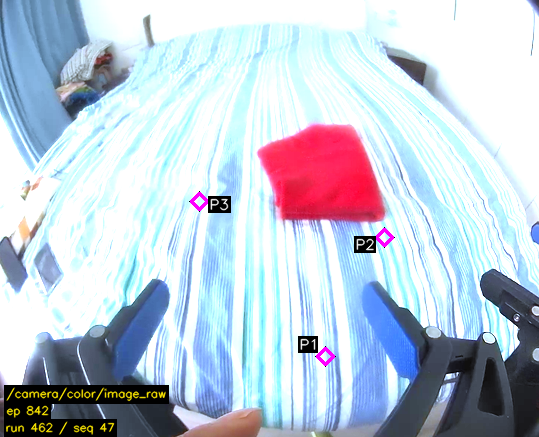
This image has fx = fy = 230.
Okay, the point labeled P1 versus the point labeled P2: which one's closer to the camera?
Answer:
point labeled P1
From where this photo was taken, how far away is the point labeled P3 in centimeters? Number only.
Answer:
40.1
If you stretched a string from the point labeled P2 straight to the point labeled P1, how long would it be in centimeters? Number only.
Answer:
20.0
